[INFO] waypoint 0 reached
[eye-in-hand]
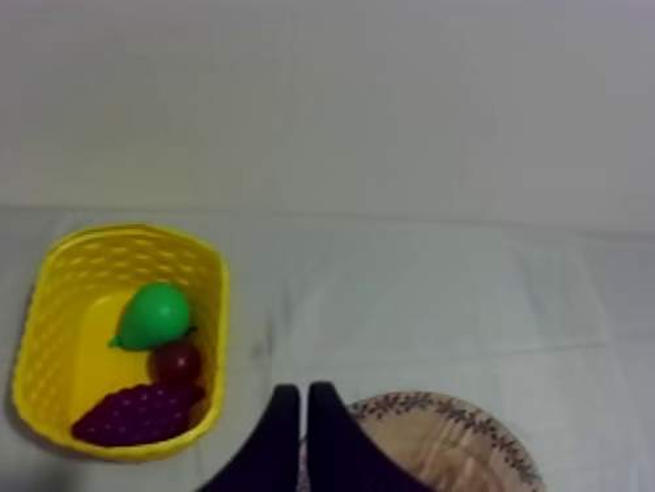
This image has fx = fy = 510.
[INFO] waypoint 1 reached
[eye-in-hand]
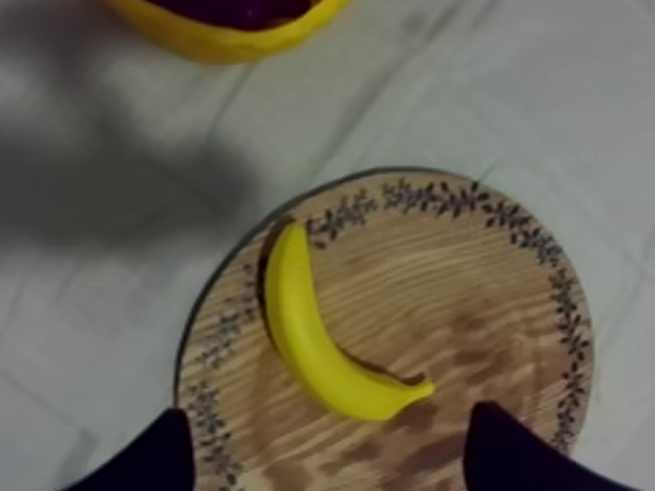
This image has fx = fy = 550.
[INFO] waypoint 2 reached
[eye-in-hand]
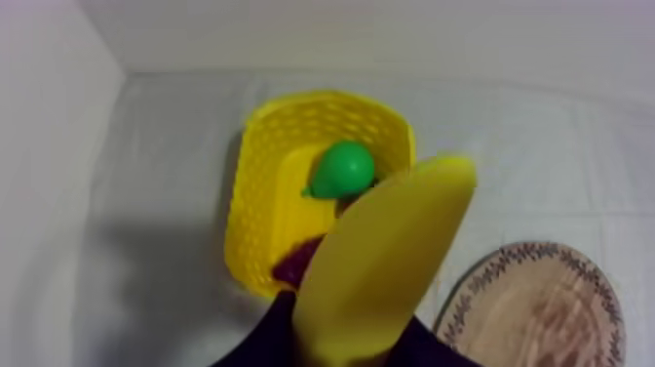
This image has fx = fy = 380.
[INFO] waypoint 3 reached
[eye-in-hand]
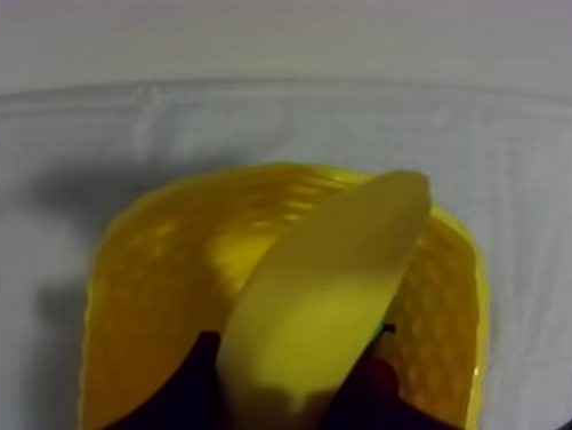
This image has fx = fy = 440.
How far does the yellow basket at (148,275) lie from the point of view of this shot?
Its depth is about 0.246 m.
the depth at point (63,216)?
0.340 m from the camera.
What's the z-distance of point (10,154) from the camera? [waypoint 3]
Approximately 0.356 m.
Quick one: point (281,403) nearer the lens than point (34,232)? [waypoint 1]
No.
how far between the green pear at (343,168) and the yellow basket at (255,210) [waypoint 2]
About 0.119 m, straight-line.
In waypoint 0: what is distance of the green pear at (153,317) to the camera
I'd estimate 0.505 m.
